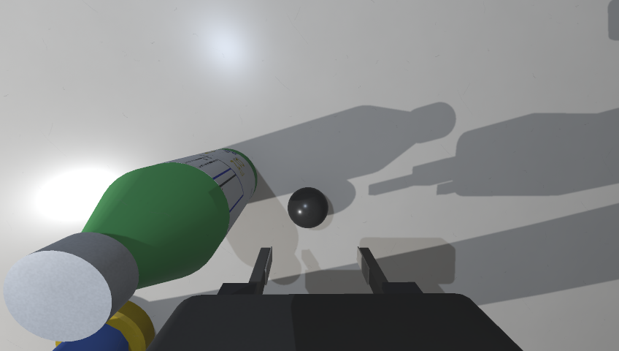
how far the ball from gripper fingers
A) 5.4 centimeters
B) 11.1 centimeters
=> A
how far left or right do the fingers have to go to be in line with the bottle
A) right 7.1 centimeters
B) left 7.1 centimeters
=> B
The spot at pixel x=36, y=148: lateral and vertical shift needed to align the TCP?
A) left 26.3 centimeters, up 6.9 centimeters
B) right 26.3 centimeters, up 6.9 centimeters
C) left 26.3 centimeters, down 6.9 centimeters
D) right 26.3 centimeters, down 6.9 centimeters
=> A
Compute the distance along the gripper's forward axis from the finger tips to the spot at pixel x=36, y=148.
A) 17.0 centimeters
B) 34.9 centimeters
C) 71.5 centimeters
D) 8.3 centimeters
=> D
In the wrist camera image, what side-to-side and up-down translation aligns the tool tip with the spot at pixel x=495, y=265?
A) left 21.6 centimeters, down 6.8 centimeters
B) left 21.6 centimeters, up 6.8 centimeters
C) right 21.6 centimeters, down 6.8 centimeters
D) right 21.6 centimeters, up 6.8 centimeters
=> C
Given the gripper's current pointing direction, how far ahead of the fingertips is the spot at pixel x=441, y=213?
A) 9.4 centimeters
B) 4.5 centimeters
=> A
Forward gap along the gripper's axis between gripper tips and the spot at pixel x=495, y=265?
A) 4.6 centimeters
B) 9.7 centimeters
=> B
